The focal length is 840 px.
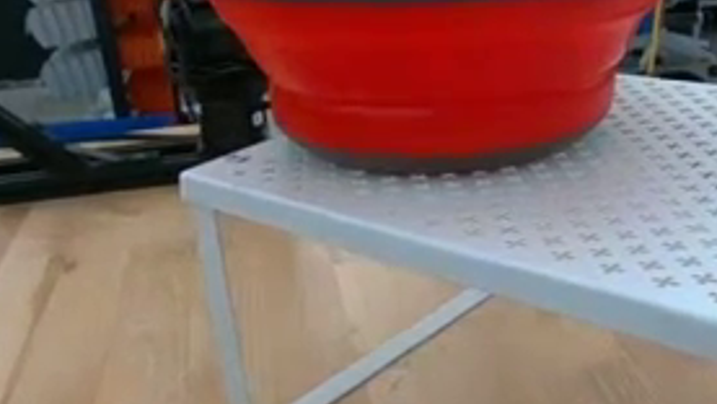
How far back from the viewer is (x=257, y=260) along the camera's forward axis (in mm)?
588

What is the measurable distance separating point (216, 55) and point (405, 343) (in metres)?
0.359

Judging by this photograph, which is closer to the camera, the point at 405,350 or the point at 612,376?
the point at 612,376

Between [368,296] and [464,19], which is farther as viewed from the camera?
[368,296]

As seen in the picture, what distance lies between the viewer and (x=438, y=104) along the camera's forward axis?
27.7 cm

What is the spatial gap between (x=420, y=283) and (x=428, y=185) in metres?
0.243

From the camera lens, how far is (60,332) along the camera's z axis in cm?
51.5

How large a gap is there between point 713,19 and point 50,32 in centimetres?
345.8

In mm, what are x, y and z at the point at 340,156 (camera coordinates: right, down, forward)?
(-6, -15, 307)

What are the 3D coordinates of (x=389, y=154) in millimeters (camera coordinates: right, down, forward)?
(11, -16, 296)

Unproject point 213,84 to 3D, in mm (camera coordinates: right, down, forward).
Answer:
(-121, -97, 736)

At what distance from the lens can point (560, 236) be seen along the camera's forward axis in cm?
25.1

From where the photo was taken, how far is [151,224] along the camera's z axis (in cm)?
66.8

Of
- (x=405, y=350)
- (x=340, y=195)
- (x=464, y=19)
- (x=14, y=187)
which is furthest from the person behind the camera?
(x=14, y=187)

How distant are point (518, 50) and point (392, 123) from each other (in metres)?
0.049

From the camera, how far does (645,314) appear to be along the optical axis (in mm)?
211

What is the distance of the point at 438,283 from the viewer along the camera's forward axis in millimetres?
529

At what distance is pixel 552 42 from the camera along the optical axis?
0.264m

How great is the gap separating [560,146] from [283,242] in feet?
1.118

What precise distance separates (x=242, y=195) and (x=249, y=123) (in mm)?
449

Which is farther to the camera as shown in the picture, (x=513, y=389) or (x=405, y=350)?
(x=405, y=350)

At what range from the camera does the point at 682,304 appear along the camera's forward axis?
0.678ft

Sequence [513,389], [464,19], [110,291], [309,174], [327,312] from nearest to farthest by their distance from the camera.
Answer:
[464,19], [309,174], [513,389], [327,312], [110,291]
